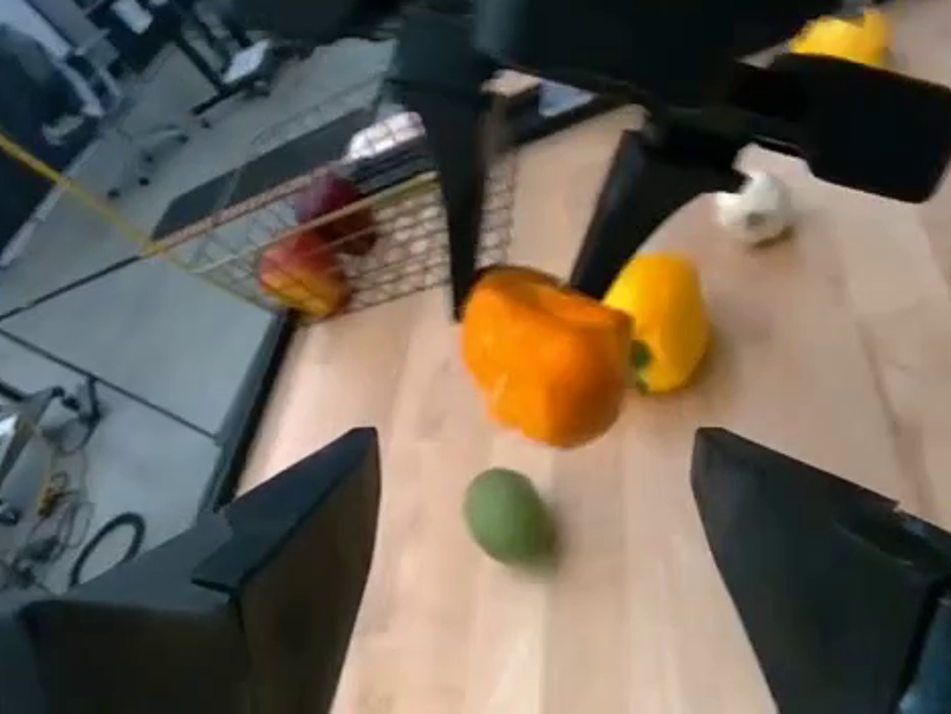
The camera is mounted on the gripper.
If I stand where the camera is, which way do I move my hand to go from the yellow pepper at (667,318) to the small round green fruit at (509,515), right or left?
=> Left.
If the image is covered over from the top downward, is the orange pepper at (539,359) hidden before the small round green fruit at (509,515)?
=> Yes.
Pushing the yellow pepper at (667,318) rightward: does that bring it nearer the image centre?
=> No.
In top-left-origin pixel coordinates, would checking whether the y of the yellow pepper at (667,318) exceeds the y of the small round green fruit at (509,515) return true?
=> No.
